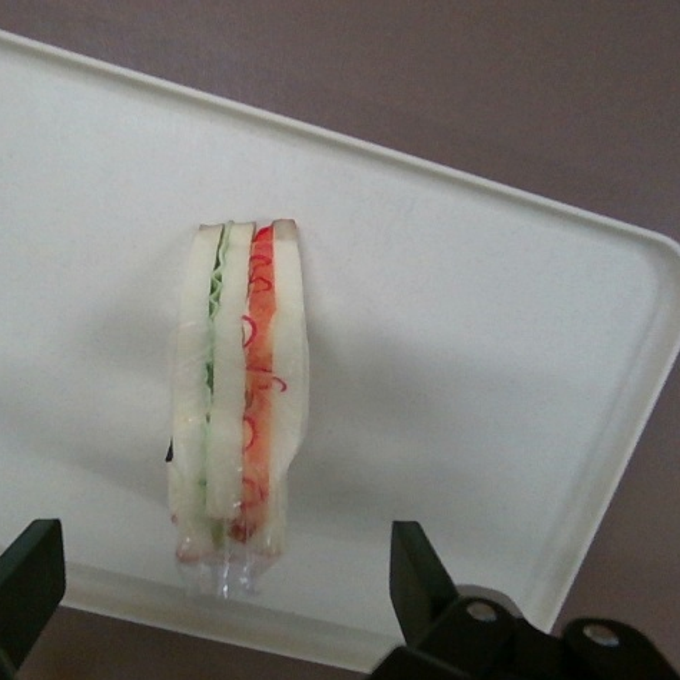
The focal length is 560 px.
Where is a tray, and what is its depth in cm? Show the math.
Position in the image: (497, 372)
Endpoints: (162, 628), (315, 128)
Size in pixels = √((315 − 162)² + (628 − 128)²) = 523 px
Actual size ≈ 27.1 cm
Distance from the camera = focal length × actual size ÷ size in pixels = 560 × 27.1 ÷ 523 = 29.0 cm
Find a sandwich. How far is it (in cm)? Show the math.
Position in the image: (235, 394)
Endpoints: (172, 403), (307, 411)
Size in pixels = √((307 − 172)² + (411 − 403)²) = 135 px
Actual size ≈ 5.0 cm
Distance from the camera = focal length × actual size ÷ size in pixels = 560 × 5.0 ÷ 135 = 20.7 cm
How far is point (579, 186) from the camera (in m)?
0.26
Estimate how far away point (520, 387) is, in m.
0.28
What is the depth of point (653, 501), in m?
0.30
